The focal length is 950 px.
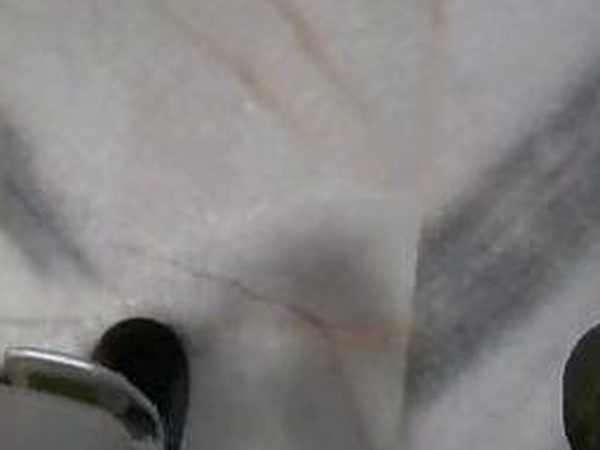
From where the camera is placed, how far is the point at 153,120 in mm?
628

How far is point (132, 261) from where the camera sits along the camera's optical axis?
617mm

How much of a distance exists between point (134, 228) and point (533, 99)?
276 mm

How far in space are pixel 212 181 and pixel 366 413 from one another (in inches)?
7.18

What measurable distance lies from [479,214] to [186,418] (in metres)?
0.23

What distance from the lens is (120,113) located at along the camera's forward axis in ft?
2.05

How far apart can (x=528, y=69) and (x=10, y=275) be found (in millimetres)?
367

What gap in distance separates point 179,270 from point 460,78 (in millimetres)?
225

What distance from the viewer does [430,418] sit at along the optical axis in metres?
0.63

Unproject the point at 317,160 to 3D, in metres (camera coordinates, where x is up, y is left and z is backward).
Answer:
(0.042, -0.010, -0.635)

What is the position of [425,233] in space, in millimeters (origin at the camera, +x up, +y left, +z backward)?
(-6, -81, -637)

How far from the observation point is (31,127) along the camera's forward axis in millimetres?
619

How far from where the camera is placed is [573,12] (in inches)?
26.09

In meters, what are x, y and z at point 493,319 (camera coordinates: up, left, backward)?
(-0.063, -0.125, -0.637)

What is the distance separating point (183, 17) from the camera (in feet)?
2.09

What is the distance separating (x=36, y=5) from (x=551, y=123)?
0.35m

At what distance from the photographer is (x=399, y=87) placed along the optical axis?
64.6 cm

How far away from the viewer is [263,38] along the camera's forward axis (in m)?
0.64
